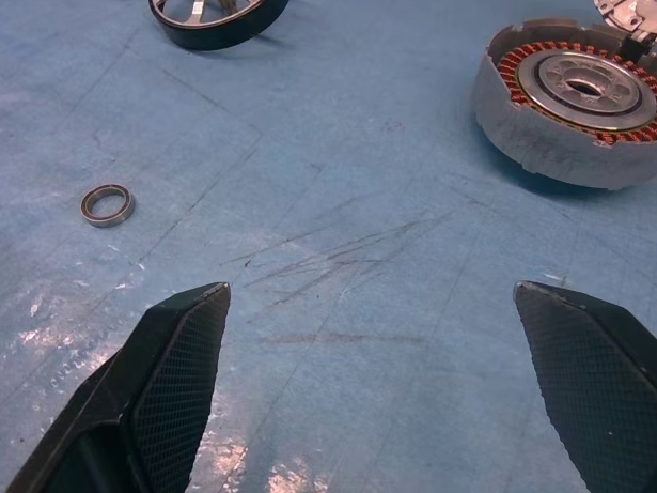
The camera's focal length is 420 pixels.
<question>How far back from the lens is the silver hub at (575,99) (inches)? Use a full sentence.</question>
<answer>Relative to the camera, the silver hub at (575,99) sits at a depth of 7.7 inches.</answer>
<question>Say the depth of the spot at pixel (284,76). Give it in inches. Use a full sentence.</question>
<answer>The estimated depth of the spot at pixel (284,76) from the camera is 9.4 inches.</answer>
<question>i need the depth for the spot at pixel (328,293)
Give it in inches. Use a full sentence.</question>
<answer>Looking through the camera, the spot at pixel (328,293) is about 6.4 inches away.</answer>
